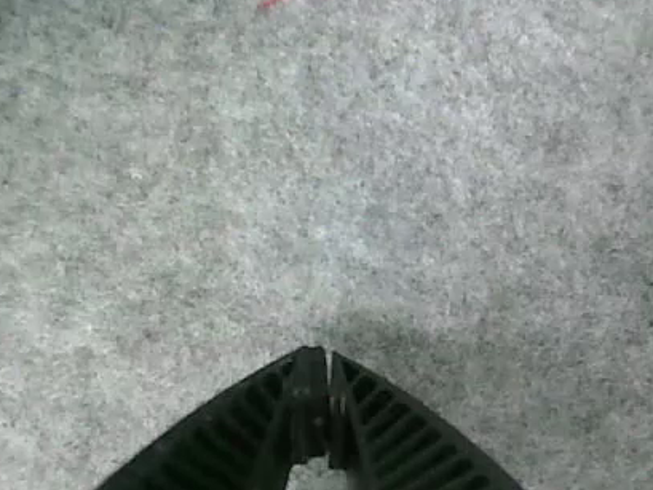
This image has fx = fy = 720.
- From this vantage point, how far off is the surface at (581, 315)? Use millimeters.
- Roughly 140 millimeters
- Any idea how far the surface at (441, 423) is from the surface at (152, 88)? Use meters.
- Roughly 0.086 meters
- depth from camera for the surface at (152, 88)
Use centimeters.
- Roughly 14.4 centimeters
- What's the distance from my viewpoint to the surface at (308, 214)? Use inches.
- Roughly 5.6 inches
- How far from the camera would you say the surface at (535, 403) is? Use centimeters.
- Roughly 13.8 centimeters
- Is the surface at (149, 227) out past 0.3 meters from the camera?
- No
